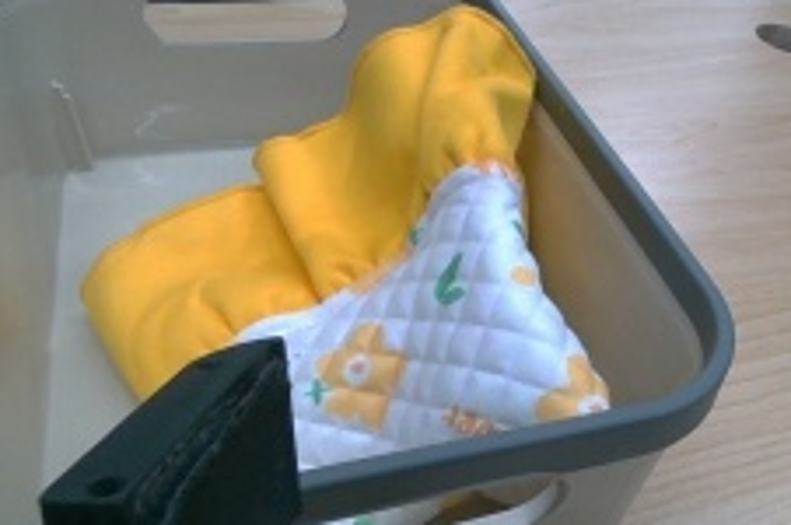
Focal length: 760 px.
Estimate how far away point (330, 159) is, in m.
0.269
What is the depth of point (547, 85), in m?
0.270
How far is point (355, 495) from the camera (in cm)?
15.1
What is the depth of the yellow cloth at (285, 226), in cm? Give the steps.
Physical size ≈ 16.8 cm
Endpoints: (117, 358), (517, 46)
Size in pixels = √((517 − 117)² + (358 − 46)²) = 507 px
Depth = focal length × physical size / size in pixels = 760 × 16.8 / 507 = 25.2 cm
